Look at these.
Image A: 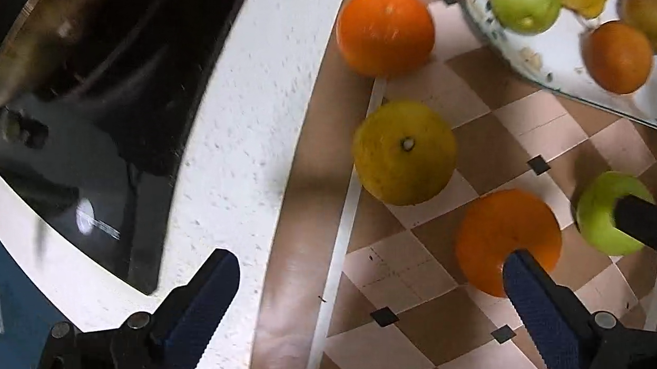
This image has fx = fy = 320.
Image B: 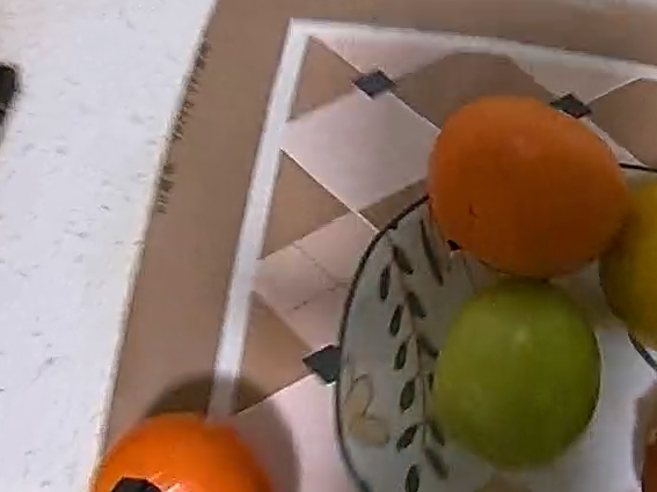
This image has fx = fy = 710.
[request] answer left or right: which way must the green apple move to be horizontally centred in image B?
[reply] Left.
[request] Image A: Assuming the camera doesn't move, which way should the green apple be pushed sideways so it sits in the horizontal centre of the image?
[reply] Left.
